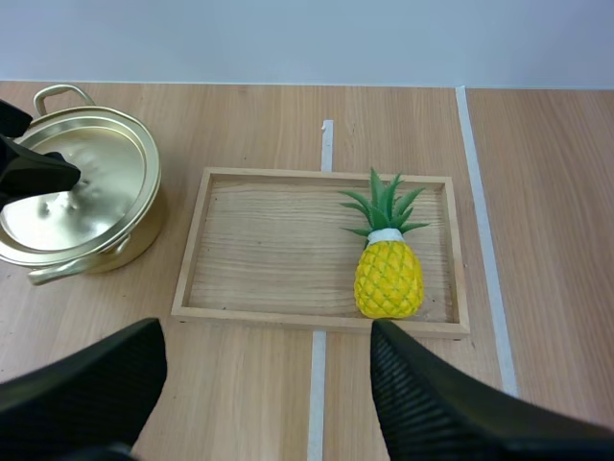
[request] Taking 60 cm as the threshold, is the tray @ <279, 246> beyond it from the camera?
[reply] no
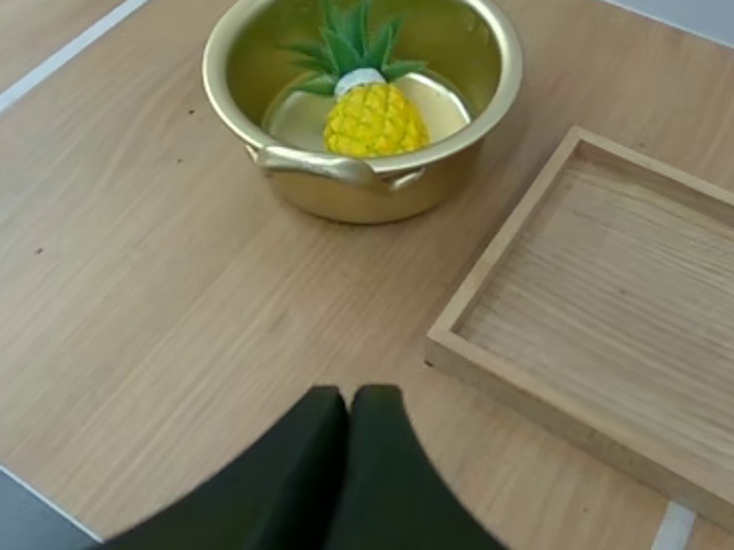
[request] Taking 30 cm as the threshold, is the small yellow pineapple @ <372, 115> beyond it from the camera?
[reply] yes
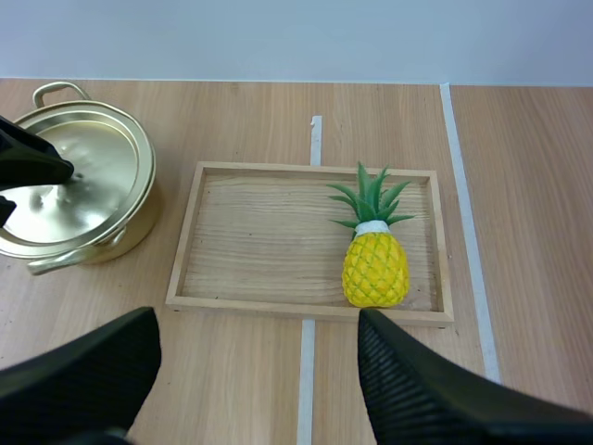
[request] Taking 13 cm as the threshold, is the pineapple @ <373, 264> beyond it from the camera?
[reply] yes
